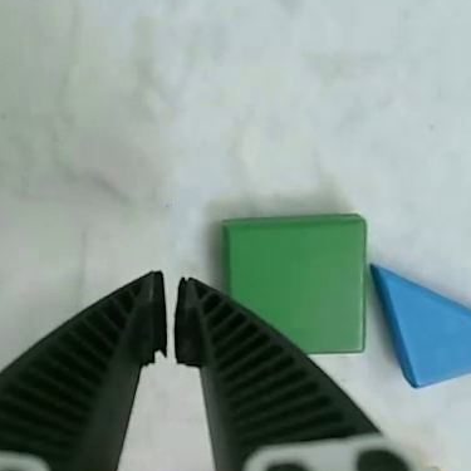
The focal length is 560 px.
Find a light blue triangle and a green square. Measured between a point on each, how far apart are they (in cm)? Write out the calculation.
Light blue triangle: at (443, 327), depth: about 14.8 cm
Green square: at (295, 284), depth: about 14.3 cm
Offset in the image plane: about 4.1 cm
Depth offset = 14.8 - 14.3 = 0.5 cm
Total distance = sqrt(offset in the image plane^2 + depth offset^2) = sqrt(4.1^2 + 0.5^2) = 4.1 cm
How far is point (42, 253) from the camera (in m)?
0.151
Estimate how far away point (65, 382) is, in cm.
9.3
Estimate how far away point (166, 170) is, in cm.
14.6
